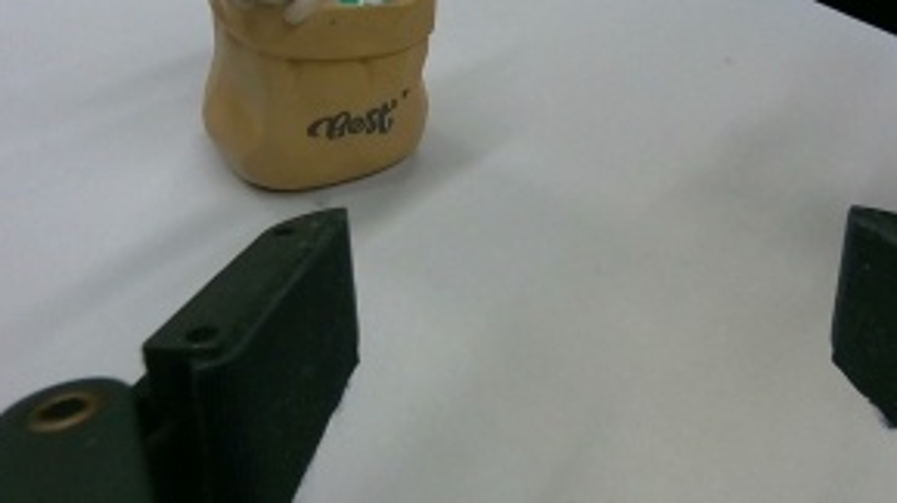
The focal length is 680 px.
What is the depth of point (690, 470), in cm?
20.4
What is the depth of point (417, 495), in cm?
18.3
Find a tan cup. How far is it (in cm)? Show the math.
Position in the image: (318, 97)
Edges: (212, 65), (423, 65)
Span in the image = 423 − 212 = 211 px
Actual span ≈ 7.3 cm
Distance = focal length × actual span / span in the image = 680 × 7.3 / 211 = 23.5 cm
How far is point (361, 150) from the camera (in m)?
0.254
